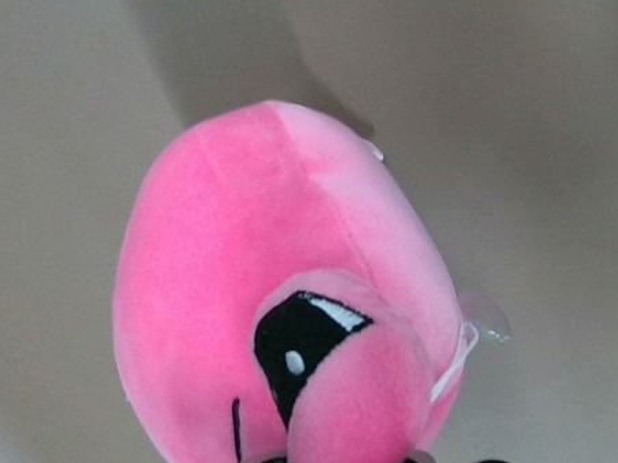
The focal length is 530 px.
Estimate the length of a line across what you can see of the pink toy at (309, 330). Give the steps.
Actual span ≈ 14.0 cm
Opposite edges: (133, 211), (442, 421)
Apparent span = √((442 − 133)² + (421 − 211)²) = 374 px
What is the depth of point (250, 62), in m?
0.459
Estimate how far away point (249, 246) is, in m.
0.185
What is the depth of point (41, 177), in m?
0.456
